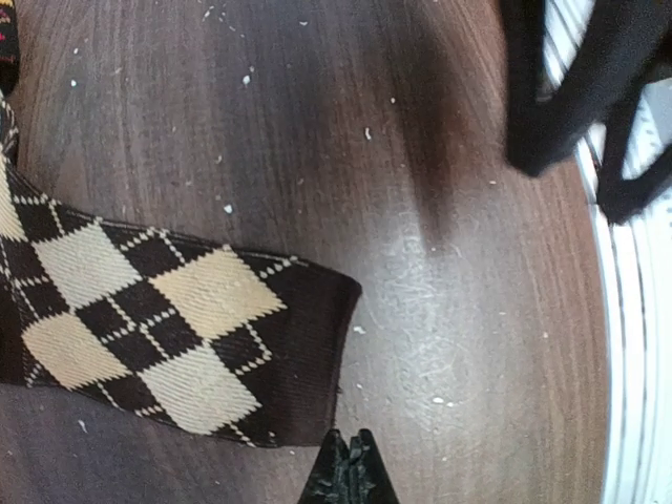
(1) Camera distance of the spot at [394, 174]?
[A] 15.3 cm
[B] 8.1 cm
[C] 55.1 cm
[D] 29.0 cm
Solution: A
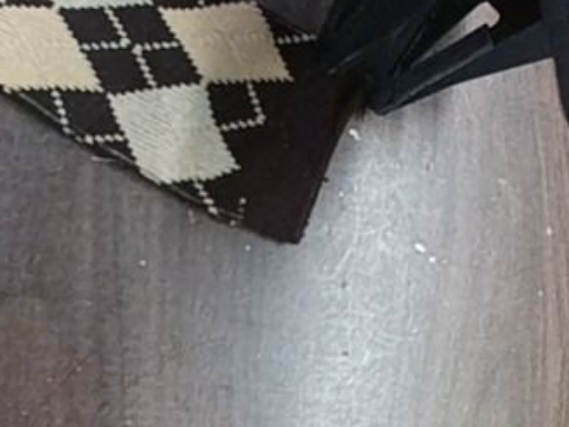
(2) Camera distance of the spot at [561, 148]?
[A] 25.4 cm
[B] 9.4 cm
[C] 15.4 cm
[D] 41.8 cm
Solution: A
